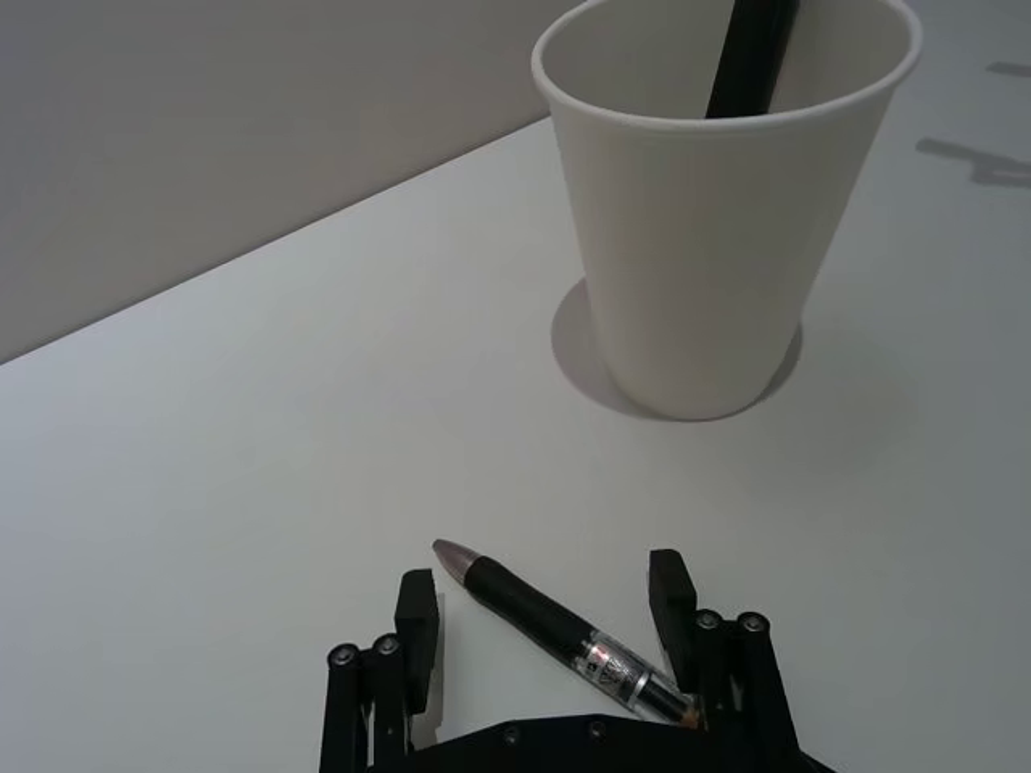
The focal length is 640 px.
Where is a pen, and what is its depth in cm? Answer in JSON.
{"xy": [525, 603], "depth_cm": 17.4}
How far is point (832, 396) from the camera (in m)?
0.219
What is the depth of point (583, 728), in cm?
11.8
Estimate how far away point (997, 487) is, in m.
0.189
